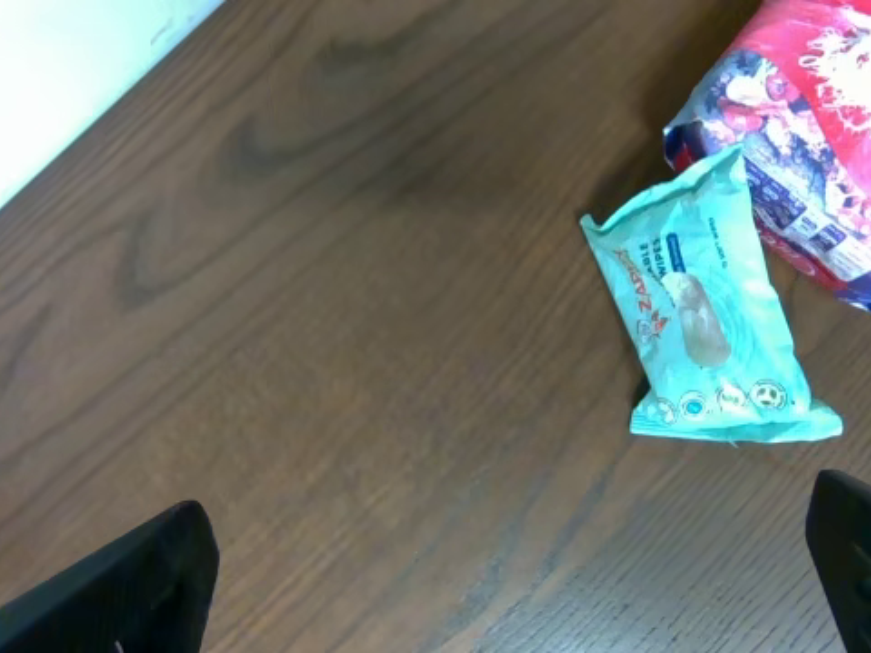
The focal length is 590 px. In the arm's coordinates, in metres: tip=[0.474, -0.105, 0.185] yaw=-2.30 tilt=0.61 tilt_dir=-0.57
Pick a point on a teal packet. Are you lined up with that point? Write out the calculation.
Teal packet: at (674, 245)
Spot straight below the gripper: (538, 464)
Error right in the picture: about 0.061 m
Error up in the picture: about 0.094 m
Picture right, in the arm's axes = (cos(yaw), sin(yaw)) = (cos(-2.30), sin(-2.30)) = (-0.666, -0.746)
Picture up, in the arm's axes = (-sin(yaw), cos(yaw)) = (0.746, -0.666)
Move = error right * picture right + error up * picture up = 0.061 * (-0.666, -0.746) + 0.094 * (0.746, -0.666) = (0.029, -0.108) m
Target = tip + move = (0.474, -0.105) + (0.029, -0.108) = (0.503, -0.213) m
Distance to move = sqrt(0.029^2 + (-0.108)^2) = 0.112 m
Lined up (within 0.02 m)? 0.112 >= 0.02, so no
